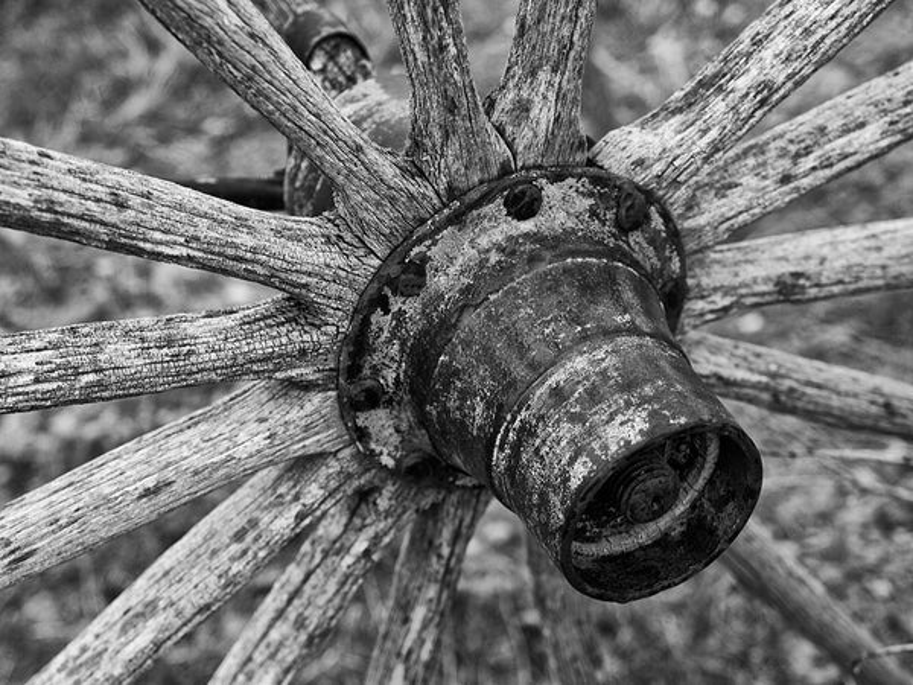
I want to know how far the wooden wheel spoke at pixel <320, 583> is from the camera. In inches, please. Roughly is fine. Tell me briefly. 35 inches from the camera.
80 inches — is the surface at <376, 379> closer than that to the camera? yep
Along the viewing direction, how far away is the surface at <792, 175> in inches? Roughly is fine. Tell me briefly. I'd estimate 35 inches.
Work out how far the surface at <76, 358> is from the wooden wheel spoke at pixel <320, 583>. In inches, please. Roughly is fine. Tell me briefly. approx 8 inches
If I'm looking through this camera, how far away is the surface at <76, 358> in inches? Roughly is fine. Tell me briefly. Approximately 29 inches.
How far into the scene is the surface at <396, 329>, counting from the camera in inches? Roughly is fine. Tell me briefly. 32 inches from the camera.
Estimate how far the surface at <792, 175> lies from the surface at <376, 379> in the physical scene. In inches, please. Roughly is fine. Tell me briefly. roughly 10 inches
